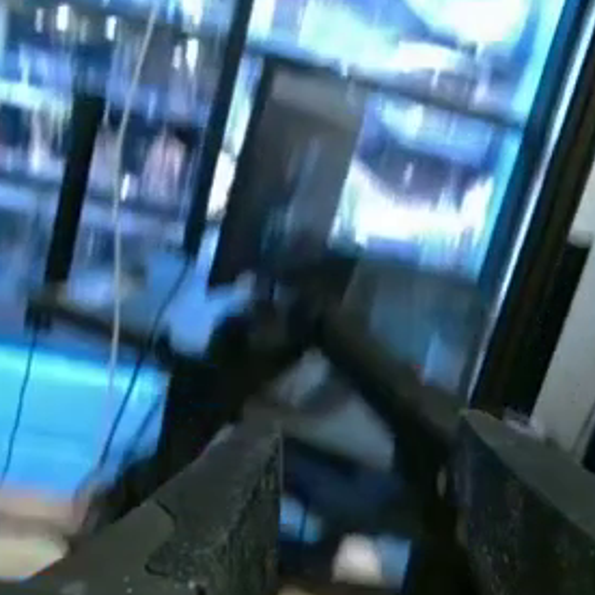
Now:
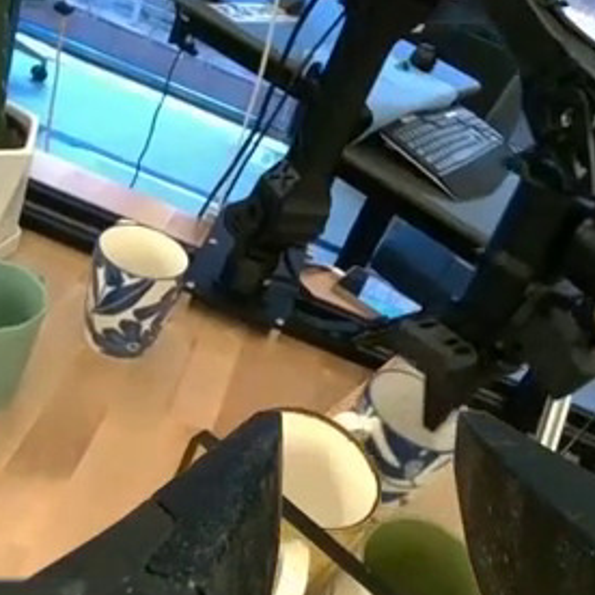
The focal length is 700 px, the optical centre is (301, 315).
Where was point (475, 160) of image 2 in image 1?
[326, 381]
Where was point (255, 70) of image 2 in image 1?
[109, 340]
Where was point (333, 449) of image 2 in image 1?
out of view
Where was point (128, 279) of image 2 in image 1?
hidden
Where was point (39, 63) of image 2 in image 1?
out of view
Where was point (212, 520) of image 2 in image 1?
on the gripper
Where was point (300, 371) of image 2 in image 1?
out of view
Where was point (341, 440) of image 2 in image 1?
out of view
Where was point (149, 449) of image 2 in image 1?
out of view
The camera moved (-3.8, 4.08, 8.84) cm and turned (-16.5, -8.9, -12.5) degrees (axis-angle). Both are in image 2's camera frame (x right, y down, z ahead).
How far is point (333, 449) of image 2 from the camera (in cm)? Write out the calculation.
Match in image 1: out of view, so can't triangulate
Depth by eye ≈ 45.4 cm
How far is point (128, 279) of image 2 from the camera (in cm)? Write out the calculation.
Match in image 1: hidden, so can't triangulate
Depth by eye ≈ 60.6 cm
